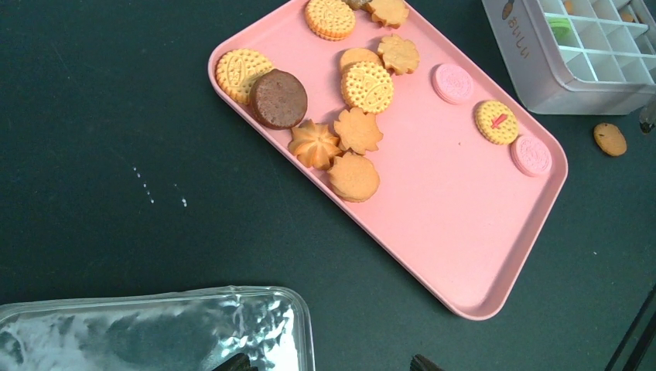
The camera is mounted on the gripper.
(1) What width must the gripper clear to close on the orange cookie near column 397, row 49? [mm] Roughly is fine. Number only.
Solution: 40
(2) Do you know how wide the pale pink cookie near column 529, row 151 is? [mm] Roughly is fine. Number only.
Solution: 44
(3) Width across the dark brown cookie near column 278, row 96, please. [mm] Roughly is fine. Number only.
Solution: 43
